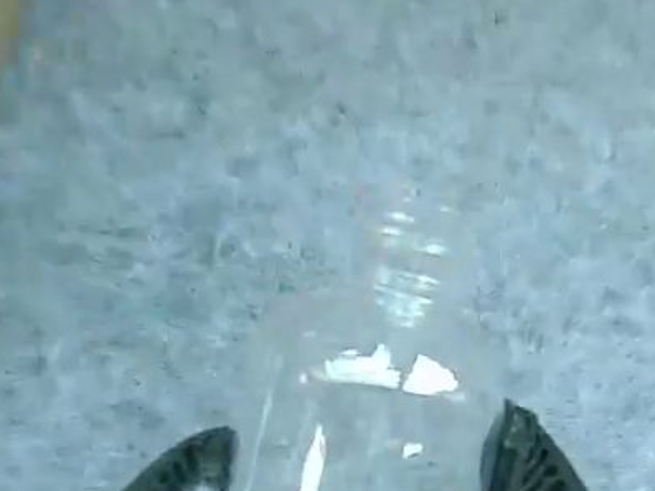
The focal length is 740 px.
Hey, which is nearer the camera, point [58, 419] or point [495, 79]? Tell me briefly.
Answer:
Of point [58, 419] and point [495, 79], the one in front from the camera's view is point [58, 419].
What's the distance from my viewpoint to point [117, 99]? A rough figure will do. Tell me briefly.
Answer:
Measured from the camera, point [117, 99] is 20 centimetres away.
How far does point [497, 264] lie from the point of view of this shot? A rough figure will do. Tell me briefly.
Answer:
Point [497, 264] is at a depth of 21 centimetres.
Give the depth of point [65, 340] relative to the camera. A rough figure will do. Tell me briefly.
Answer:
In this image, the depth of point [65, 340] is roughly 19 centimetres.
